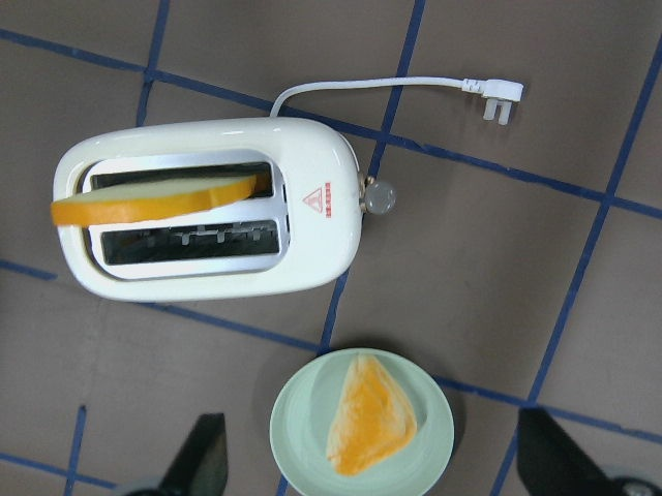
Query: Taking 40 inches as the threshold, is point (521, 84) beyond it from the camera? Yes or no?
Result: no
Query: How far does point (194, 104) lie from the point of view of this shot, in inches? Number only.
Result: 19.1
Query: Quick one: depth of point (160, 72), in inches? Number only.
Result: 18.9
Query: From where this photo was taken, how far away is point (528, 41), in inches? Number only.
Result: 18.2
Query: Would point (595, 124) be more than 45 inches from the camera in this shot? Yes or no?
Result: no
